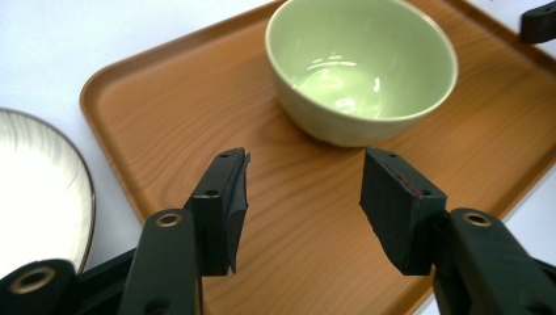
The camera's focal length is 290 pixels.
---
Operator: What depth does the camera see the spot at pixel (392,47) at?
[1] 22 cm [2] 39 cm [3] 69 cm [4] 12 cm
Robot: 1
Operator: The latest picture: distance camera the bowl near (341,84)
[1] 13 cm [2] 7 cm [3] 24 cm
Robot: 3
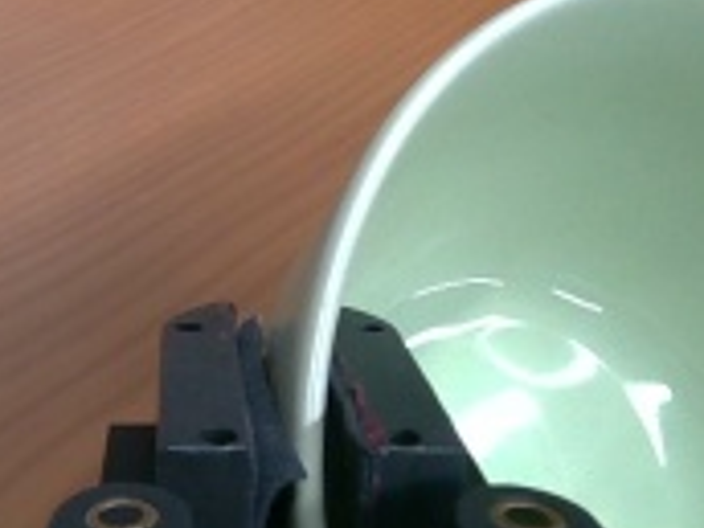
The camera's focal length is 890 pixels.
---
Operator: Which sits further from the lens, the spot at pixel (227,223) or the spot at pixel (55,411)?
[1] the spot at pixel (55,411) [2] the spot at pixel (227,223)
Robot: 2
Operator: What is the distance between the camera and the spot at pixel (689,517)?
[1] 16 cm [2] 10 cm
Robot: 1
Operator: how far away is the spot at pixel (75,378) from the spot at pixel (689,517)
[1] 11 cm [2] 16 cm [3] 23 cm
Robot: 1
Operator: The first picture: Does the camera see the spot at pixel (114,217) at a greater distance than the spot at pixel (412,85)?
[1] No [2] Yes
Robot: 1
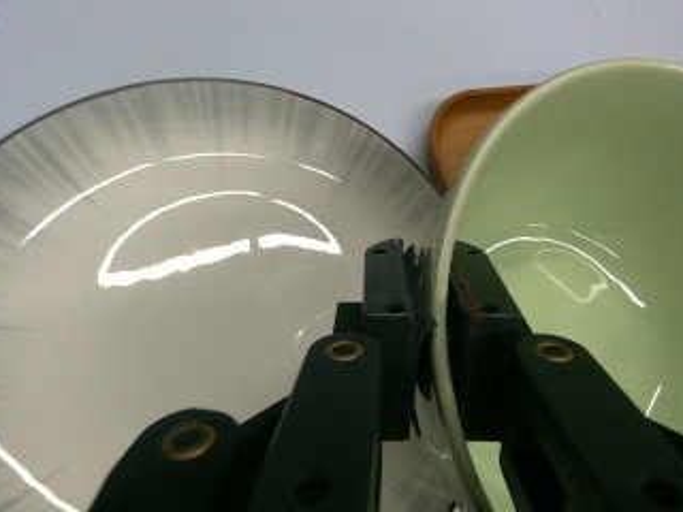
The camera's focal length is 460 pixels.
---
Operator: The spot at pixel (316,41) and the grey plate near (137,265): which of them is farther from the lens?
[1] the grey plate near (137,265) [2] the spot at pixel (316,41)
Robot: 2
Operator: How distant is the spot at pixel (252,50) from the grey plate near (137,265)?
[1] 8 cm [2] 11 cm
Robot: 2
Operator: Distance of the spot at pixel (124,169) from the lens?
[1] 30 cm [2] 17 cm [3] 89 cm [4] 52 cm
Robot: 2
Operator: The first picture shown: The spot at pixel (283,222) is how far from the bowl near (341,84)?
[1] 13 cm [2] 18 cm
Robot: 1
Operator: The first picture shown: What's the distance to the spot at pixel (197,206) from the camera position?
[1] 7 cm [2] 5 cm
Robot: 1
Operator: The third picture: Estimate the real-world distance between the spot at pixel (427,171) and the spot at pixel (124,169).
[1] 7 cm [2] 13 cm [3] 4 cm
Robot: 2
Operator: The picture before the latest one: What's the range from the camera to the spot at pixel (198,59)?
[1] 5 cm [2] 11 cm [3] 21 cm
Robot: 3
